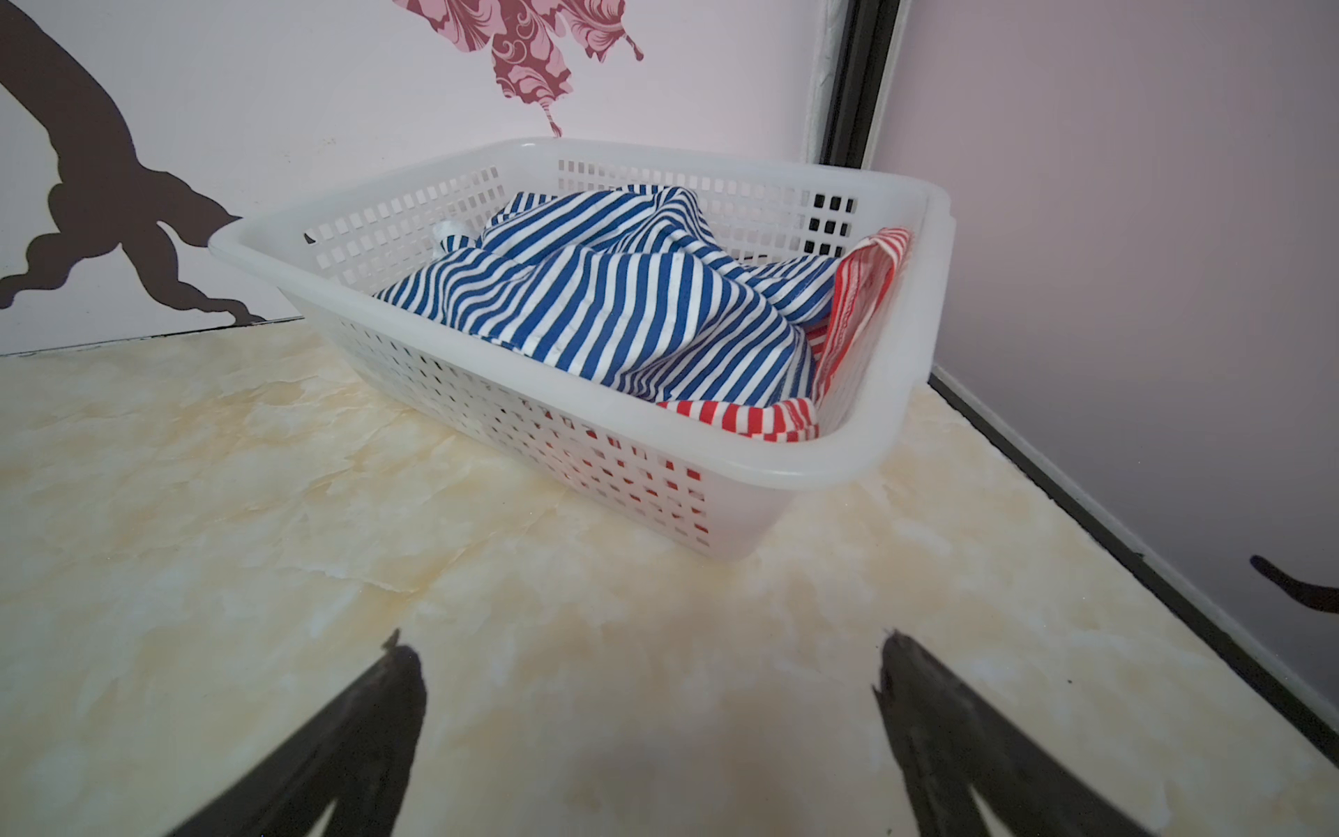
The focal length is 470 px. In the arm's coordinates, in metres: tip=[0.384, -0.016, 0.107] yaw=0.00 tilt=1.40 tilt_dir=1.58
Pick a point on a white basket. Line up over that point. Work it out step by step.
White basket: at (676, 498)
Where the gripper would land: (659, 820)
Error right in the picture ~ 0.010 m
Error up in the picture ~ 0.079 m
Picture right, in the arm's axes = (cos(yaw), sin(yaw)) = (cos(0.00), sin(0.00)) = (1.000, 0.000)
Picture up, in the arm's axes = (-sin(yaw), cos(yaw)) = (0.000, 1.000)
Move = error right * picture right + error up * picture up = 0.010 * (1.000, 0.000) + 0.079 * (0.000, 1.000) = (0.010, 0.079) m
Target = tip + move = (0.384, -0.016) + (0.010, 0.079) = (0.394, 0.063) m
Length of the move = sqrt(0.010**2 + 0.079**2) = 0.080 m
Lined up already (within 0.02 m)? 0.080 >= 0.02, so no
